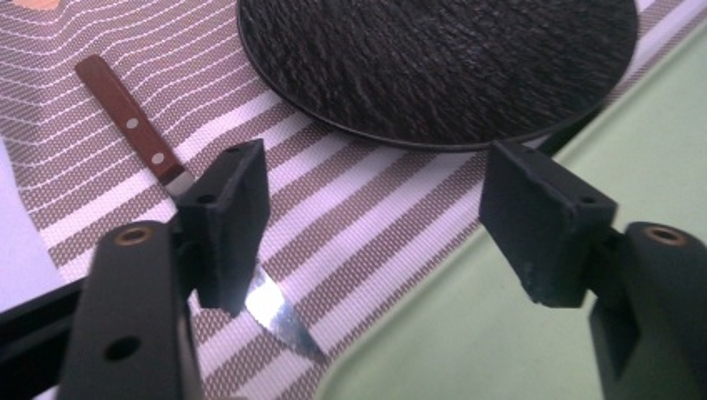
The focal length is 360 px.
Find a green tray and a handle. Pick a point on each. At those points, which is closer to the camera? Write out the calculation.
Green tray: pixel (464, 344), depth: about 13.6 cm
Handle: pixel (94, 70), depth: about 19.9 cm
Depths: 13.6 < 19.9
Closer to the camera: green tray
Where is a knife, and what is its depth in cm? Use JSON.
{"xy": [269, 305], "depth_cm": 14.7}
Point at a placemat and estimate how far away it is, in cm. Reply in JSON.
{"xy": [376, 204], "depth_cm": 16.6}
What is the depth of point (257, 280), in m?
0.152
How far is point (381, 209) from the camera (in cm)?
16.5
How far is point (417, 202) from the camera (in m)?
0.165
